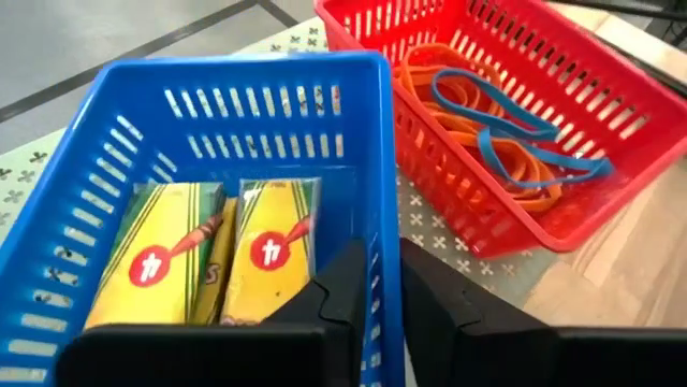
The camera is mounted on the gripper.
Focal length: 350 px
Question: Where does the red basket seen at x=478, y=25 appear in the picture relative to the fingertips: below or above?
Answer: above

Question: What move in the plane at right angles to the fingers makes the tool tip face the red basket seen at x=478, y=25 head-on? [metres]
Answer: 0.130 m to the right, then 0.101 m up

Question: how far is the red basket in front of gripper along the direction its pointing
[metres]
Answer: 0.313 m

